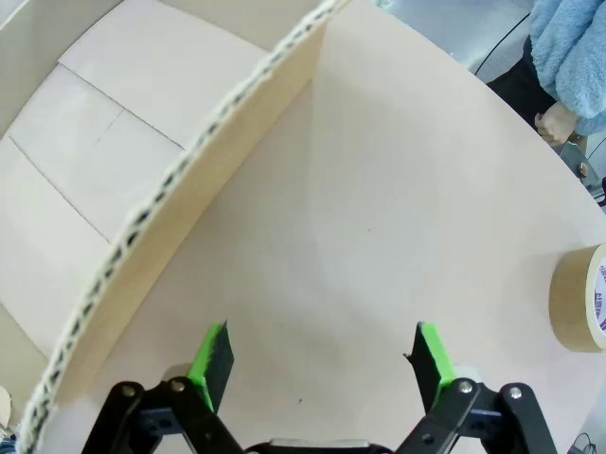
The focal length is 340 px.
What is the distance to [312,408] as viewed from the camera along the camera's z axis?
24.2 centimetres

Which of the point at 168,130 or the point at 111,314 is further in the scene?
the point at 168,130

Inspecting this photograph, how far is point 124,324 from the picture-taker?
230 millimetres

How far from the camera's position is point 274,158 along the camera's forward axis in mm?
271

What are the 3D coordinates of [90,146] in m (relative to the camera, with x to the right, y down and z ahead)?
(-0.191, -0.081, 0.255)

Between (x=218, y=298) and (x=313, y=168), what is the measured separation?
0.13 meters

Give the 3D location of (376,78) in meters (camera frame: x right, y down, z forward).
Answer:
(0.070, -0.151, 0.294)

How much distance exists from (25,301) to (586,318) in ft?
1.68

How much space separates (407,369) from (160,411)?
0.22 metres

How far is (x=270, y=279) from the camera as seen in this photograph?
25.5 cm

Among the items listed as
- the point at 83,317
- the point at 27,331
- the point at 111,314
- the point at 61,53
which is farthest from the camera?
the point at 61,53

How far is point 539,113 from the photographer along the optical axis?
2.264 feet

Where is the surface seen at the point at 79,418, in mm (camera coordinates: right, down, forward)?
(-194, 158, 217)

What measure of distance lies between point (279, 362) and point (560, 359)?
29.6cm

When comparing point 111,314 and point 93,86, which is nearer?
point 111,314

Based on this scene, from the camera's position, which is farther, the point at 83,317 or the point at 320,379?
the point at 320,379

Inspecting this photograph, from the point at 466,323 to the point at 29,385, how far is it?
1.307ft

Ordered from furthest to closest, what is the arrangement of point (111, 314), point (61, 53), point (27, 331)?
point (61, 53) → point (27, 331) → point (111, 314)

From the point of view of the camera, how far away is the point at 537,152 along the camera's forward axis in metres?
0.30

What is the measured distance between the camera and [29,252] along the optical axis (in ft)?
0.77

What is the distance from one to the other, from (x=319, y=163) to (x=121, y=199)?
167 mm

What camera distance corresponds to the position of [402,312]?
0.26 meters

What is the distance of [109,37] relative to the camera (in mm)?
272
